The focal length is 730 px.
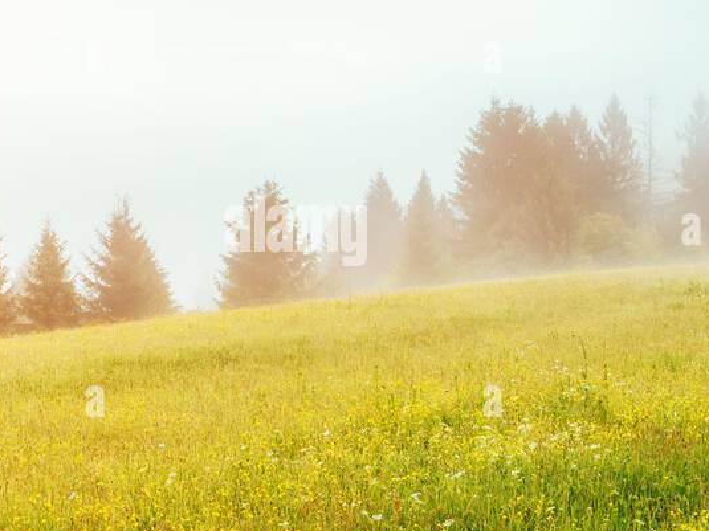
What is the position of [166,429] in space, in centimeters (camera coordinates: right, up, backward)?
(-247, -215, -920)

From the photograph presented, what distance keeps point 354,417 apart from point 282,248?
45988 millimetres

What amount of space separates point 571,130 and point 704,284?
45903 mm

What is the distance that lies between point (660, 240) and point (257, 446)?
6321cm

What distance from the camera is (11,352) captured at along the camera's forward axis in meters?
18.8

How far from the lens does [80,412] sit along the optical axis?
1043 cm

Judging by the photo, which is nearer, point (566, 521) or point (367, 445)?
point (566, 521)

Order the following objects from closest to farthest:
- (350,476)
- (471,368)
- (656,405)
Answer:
(350,476)
(656,405)
(471,368)

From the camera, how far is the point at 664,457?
7497 millimetres

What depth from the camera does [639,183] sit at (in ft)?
242

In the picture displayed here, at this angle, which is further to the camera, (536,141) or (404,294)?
(536,141)

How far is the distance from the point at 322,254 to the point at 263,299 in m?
25.5

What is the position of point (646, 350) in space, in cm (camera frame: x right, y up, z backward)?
(527, -159, -1375)

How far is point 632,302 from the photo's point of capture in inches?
870

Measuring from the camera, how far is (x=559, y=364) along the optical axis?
41.6ft

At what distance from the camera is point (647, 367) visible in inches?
476

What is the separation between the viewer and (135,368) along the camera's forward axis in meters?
14.1

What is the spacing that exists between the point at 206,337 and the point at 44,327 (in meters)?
28.8

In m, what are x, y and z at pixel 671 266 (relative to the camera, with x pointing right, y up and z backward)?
(16.80, -0.18, -40.65)

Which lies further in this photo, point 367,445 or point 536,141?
point 536,141

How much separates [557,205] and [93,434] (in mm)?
54948

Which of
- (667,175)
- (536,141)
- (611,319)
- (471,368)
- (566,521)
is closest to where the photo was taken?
(566,521)

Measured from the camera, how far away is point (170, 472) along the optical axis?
7.21 m
